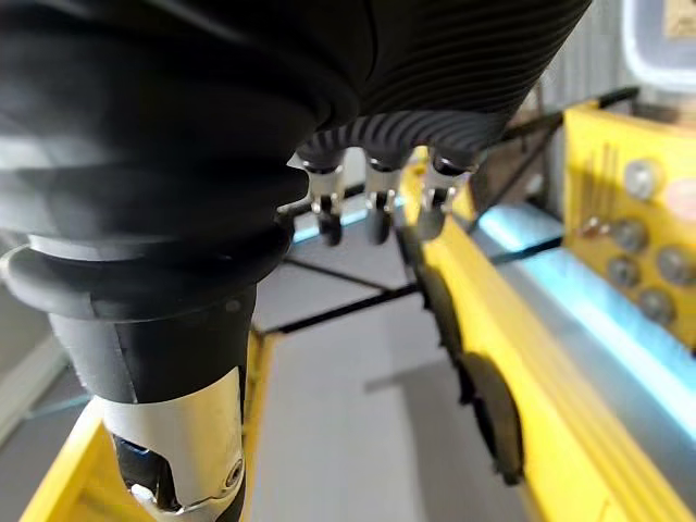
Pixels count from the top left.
**How much farther off is the spot at pixel column 579, row 78 than the spot at pixel column 469, row 129? Answer in centimetres.**
87.4

**How much farther off is the spot at pixel column 638, row 211 than the spot at pixel column 323, row 198? Answer in centimetres.**
51.6

**How much farther off is the spot at pixel column 533, row 104 than the spot at pixel column 148, row 465? Answer in centimetres.**
91.2

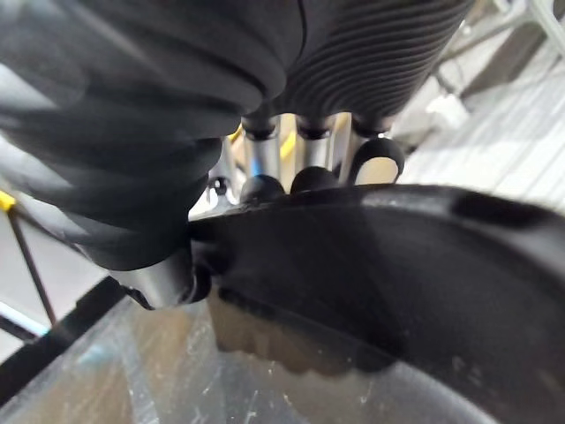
**How much farther off is the spot at pixel column 183, row 249 than the spot at pixel column 311, row 26? Answer in centimetres.**
2.7

